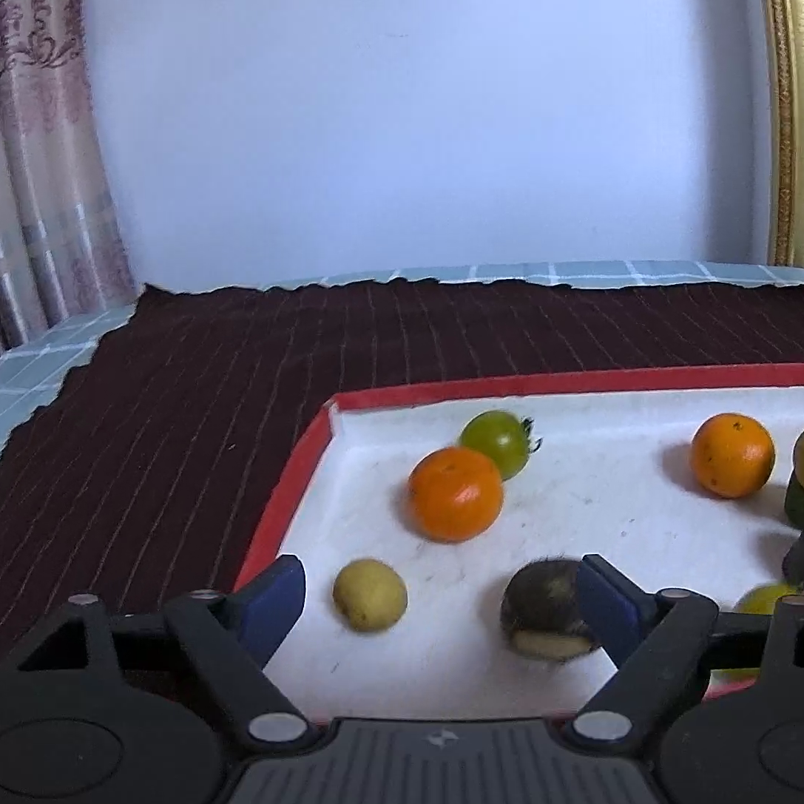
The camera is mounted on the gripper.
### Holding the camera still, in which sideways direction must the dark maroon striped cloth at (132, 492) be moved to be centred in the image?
right

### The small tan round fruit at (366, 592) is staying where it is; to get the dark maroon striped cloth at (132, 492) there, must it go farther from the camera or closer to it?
closer

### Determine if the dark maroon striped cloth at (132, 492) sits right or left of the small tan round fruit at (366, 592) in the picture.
left

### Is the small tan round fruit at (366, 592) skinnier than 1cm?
no

